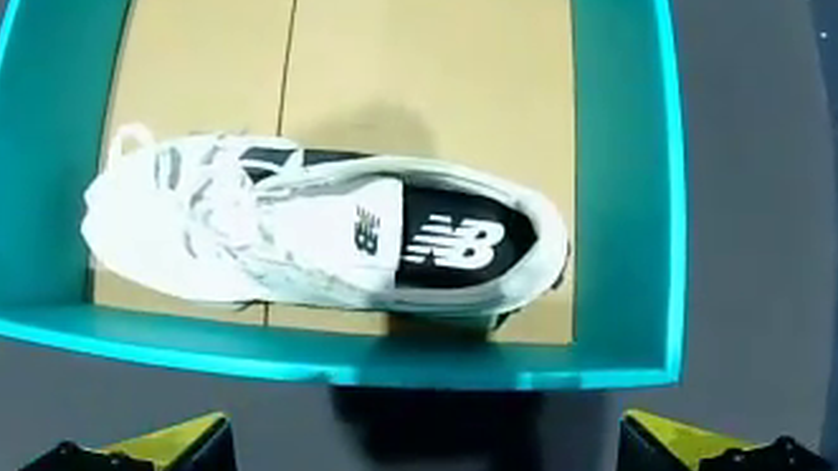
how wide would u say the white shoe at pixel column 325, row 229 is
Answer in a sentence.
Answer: To fit around the white shoe at pixel column 325, row 229, the fingers should spread 7.8 centimeters.
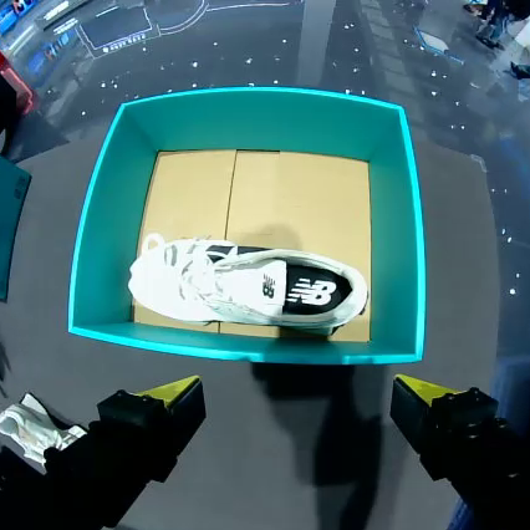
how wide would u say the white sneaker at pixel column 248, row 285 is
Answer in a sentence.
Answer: To fit around the white sneaker at pixel column 248, row 285, the fingers should spread 7.9 centimeters.
